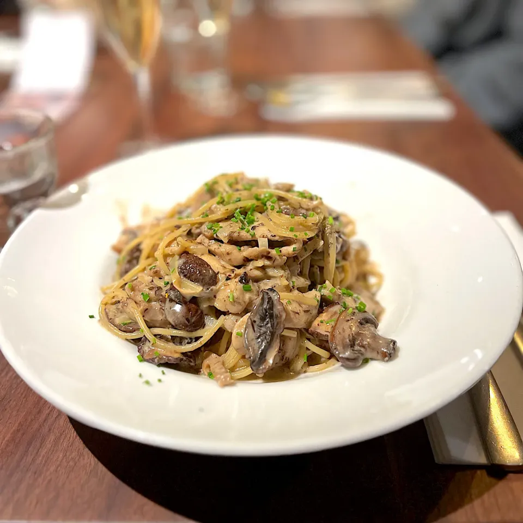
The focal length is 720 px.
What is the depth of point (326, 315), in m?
0.38
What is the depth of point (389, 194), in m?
0.47
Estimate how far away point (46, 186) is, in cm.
50.1
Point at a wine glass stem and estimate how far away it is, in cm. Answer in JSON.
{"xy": [144, 102], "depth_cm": 60.4}
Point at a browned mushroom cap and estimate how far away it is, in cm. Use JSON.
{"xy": [264, 331], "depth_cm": 35.3}
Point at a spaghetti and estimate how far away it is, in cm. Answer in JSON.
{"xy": [244, 284], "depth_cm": 37.0}
